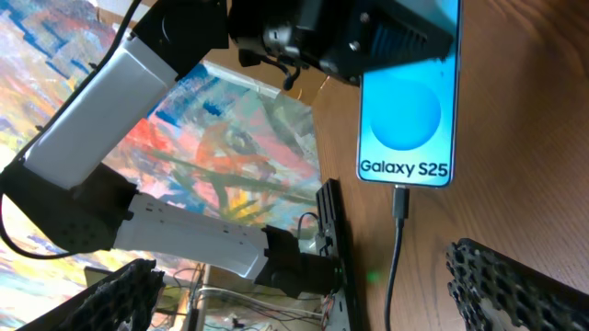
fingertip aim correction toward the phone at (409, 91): Right 82 mm; up 31 mm
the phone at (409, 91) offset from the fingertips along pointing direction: 140 mm
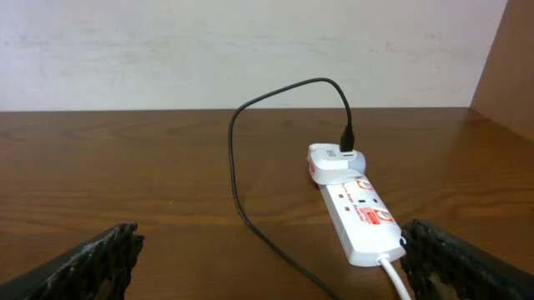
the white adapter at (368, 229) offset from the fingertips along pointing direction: 153 mm
